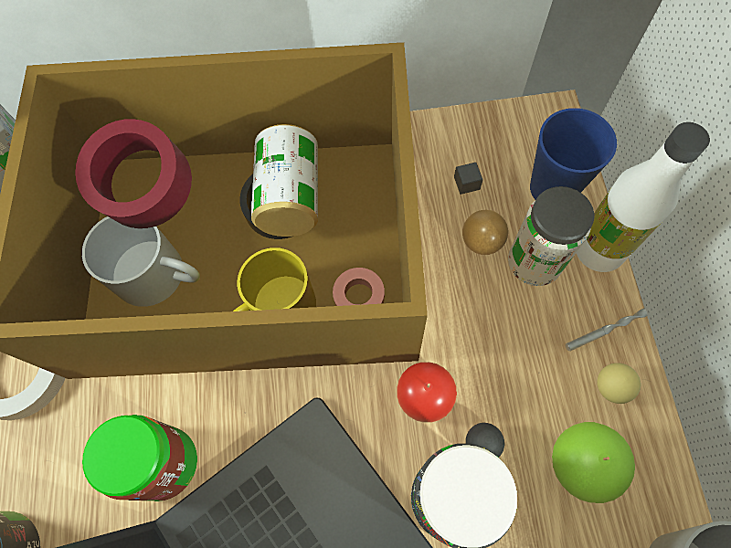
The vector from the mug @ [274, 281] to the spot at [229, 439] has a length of 18.5 centimetres.
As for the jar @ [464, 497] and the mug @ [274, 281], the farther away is the mug.
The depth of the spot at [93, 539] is 51.4 centimetres.
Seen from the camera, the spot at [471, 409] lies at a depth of 65.1 centimetres.
